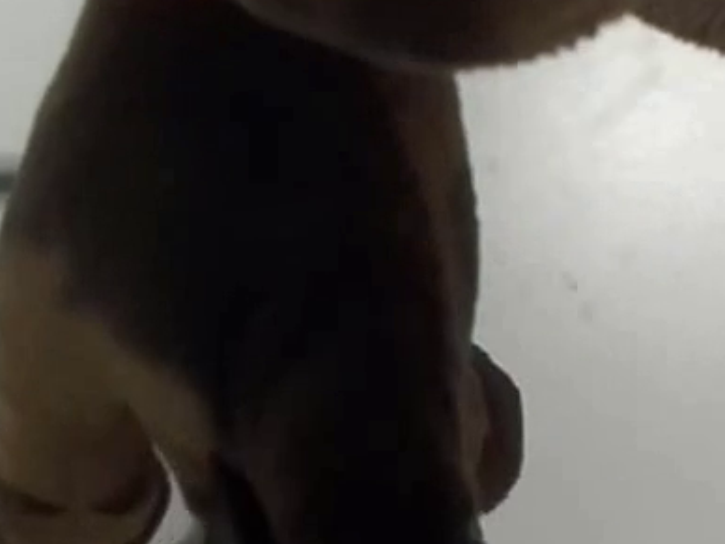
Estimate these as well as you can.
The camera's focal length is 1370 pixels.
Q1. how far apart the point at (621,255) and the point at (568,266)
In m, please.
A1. 0.009m

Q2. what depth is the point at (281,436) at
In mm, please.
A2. 138mm

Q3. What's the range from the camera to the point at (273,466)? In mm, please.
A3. 138mm

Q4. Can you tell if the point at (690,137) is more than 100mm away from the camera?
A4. yes

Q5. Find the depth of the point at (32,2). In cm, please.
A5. 23.6cm

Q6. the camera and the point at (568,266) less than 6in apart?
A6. no

